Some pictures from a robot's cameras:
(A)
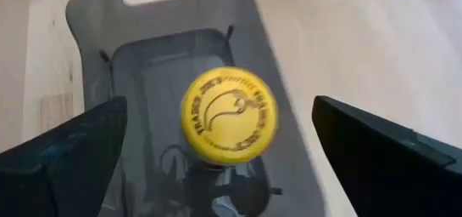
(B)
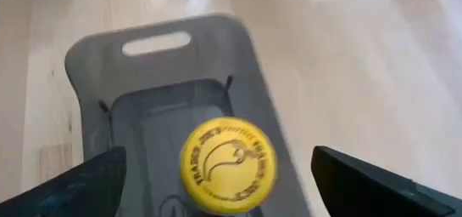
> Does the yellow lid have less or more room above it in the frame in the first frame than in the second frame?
less
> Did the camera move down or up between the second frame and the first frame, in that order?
down
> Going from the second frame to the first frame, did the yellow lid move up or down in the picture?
up
